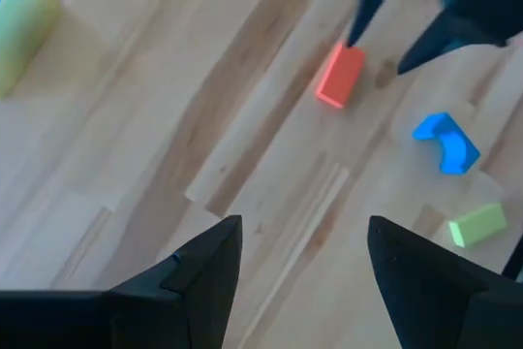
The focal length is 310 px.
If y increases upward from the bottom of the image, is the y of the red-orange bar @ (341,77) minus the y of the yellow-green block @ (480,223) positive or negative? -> positive
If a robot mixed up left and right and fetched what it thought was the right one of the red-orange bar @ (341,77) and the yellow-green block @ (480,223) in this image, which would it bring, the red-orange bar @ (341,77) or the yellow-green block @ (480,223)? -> the red-orange bar
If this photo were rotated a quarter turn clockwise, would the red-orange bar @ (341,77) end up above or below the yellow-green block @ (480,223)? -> above
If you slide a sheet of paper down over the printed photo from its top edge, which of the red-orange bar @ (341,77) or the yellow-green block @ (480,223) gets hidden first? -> the red-orange bar
